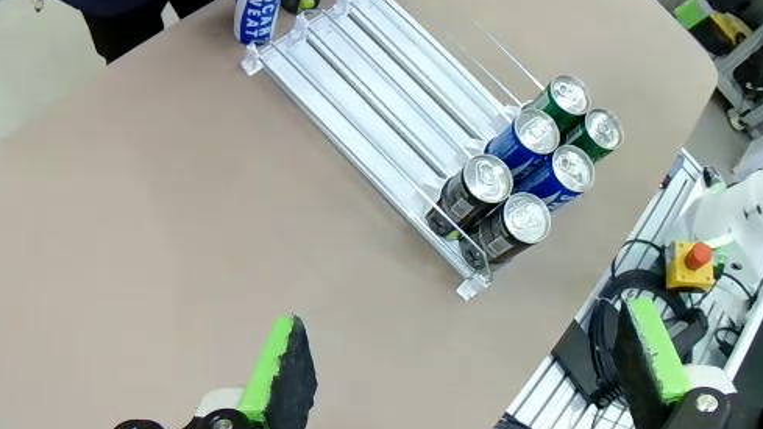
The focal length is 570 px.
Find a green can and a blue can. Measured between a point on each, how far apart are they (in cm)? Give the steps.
Green can: at (596, 136), depth: about 59.0 cm
Blue can: at (565, 178), depth: about 55.4 cm
Difference across the image: about 6.3 cm
Depth difference = 59.0 - 55.4 = 3.6 cm
Distance = sqrt(difference across the image^2 + depth difference^2) = sqrt(6.3^2 + 3.6^2) = 7.3 cm
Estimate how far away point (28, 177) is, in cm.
50.7
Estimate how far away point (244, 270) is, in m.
0.553
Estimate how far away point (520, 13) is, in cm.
84.0
